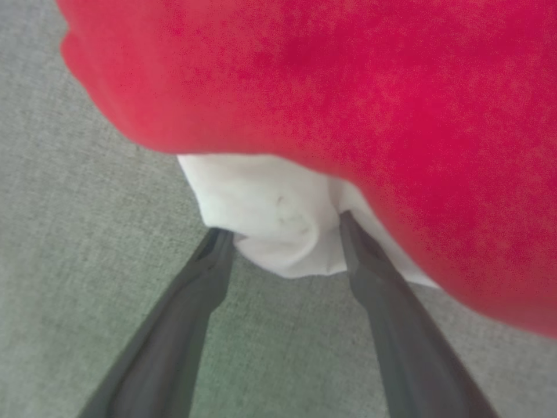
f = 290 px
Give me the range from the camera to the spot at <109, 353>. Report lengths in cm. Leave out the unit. 10.1
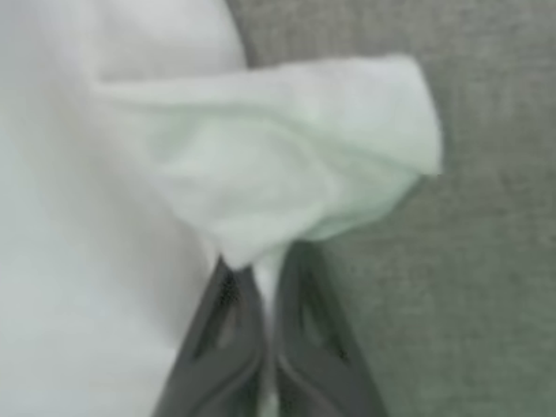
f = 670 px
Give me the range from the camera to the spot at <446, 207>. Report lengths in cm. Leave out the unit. 9.8
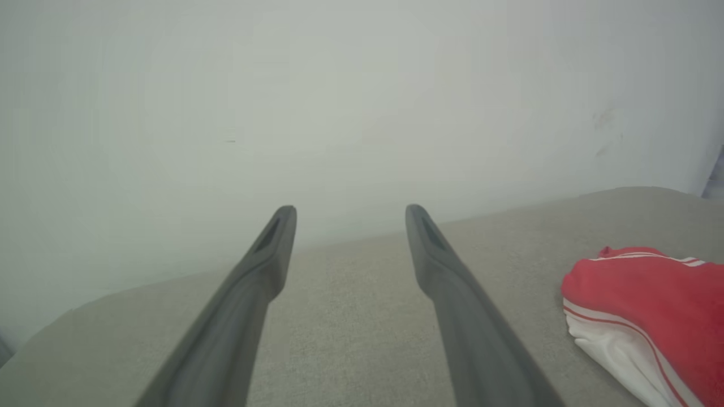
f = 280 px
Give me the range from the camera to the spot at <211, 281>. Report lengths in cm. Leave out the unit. 38.7
